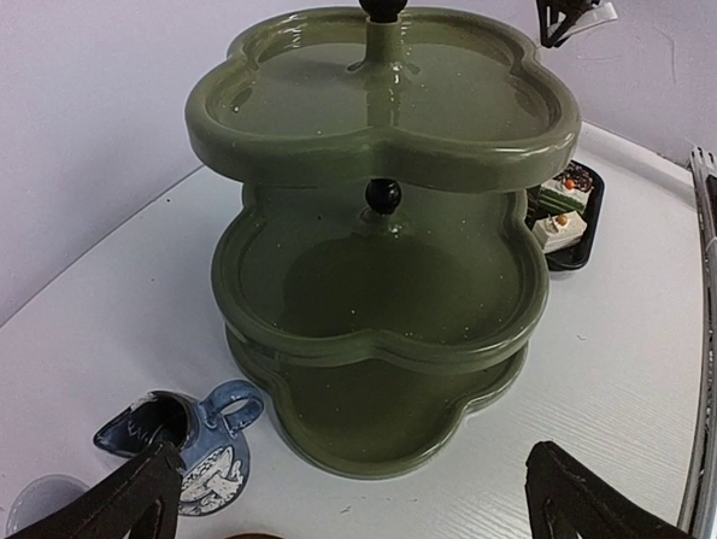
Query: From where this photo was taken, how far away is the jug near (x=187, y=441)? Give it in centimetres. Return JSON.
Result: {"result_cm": 22.8}
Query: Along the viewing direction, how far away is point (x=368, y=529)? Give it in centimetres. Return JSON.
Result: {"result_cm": 26.5}
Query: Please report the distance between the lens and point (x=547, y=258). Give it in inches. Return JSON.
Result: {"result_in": 16.5}
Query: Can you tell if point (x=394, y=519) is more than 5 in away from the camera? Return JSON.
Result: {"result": true}
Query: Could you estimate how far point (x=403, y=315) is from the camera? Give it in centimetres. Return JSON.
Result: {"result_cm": 24.0}
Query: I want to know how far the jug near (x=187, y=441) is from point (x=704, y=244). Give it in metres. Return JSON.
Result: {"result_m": 0.699}
